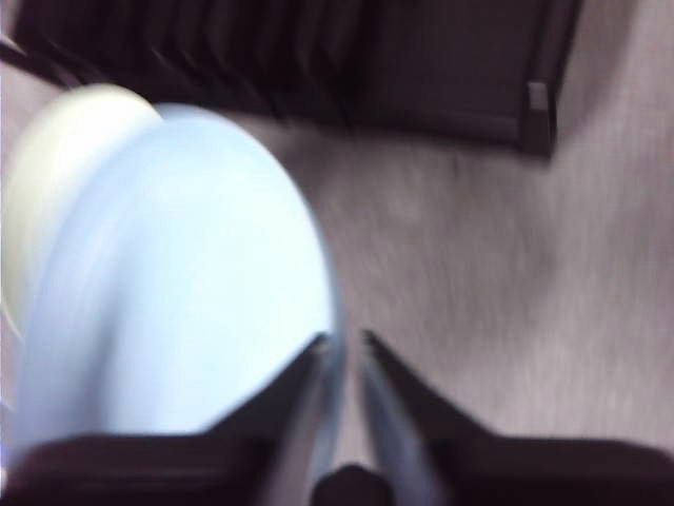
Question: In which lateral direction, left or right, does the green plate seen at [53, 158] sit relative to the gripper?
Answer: left

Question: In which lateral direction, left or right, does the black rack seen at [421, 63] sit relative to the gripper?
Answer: right

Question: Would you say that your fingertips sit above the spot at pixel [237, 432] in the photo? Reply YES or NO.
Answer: YES

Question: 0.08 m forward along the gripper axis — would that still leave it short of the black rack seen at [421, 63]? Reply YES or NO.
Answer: YES

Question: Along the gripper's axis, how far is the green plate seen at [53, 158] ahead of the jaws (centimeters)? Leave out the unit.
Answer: 18.7

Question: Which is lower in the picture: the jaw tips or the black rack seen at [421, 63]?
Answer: the jaw tips

